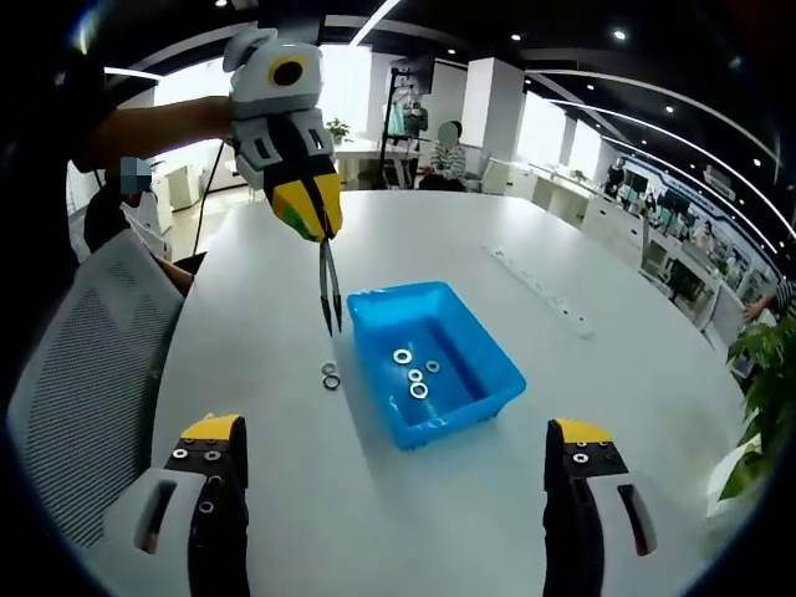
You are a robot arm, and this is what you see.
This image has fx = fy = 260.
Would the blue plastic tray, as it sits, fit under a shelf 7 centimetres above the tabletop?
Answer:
Yes.
